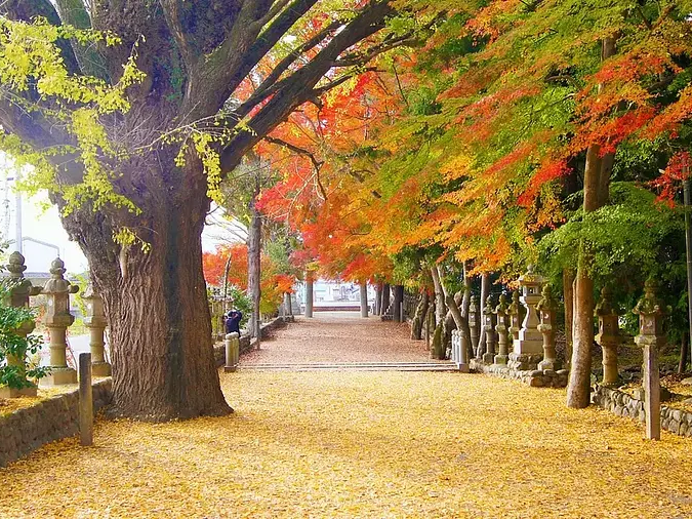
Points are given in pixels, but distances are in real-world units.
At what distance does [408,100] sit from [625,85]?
7.37m

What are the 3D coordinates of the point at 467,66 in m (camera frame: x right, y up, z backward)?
(1.80, 2.85, -10.96)

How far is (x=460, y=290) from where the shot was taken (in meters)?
19.0

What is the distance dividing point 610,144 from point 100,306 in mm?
6873

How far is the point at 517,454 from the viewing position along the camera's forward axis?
7.11m

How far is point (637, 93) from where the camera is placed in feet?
22.6

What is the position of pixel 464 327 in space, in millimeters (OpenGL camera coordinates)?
(2721, -1560, -17002)

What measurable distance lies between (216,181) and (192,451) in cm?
282

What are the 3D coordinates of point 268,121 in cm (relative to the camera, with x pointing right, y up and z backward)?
(-98, 173, -936)

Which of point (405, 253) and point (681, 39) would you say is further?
point (405, 253)

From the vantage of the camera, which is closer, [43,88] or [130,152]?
[43,88]

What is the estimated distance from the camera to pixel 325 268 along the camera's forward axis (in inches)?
1071

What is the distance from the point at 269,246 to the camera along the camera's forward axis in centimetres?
3151

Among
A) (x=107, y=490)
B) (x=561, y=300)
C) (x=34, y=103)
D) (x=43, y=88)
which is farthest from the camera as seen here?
(x=561, y=300)

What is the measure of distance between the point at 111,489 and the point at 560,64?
20.7ft

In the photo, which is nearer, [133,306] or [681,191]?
[133,306]

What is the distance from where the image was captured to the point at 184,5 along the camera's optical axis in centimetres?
880

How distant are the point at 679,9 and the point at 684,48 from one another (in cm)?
88

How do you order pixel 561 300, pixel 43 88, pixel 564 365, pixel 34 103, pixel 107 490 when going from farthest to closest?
pixel 561 300 → pixel 564 365 → pixel 34 103 → pixel 43 88 → pixel 107 490

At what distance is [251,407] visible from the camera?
1017 cm

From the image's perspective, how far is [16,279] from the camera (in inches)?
314

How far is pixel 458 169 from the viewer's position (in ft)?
37.1

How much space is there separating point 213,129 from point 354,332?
21.9 metres
